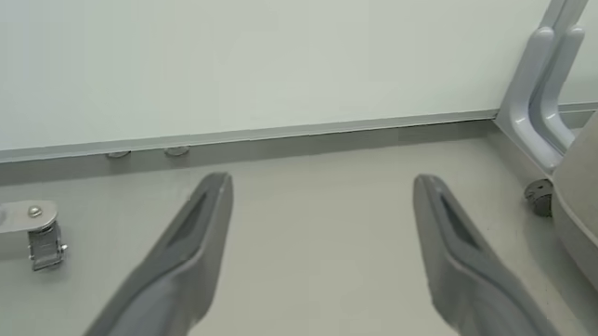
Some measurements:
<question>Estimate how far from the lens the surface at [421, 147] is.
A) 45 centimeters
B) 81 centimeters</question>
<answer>B)</answer>
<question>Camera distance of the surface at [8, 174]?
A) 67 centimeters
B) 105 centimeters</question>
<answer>A)</answer>
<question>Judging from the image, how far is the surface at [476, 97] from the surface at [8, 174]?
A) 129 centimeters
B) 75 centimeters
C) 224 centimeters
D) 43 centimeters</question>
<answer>B)</answer>
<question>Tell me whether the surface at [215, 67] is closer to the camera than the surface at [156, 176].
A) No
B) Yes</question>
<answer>B)</answer>
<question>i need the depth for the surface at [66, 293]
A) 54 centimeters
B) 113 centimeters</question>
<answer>A)</answer>
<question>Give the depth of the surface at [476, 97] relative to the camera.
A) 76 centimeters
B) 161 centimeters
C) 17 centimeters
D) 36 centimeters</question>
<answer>A)</answer>
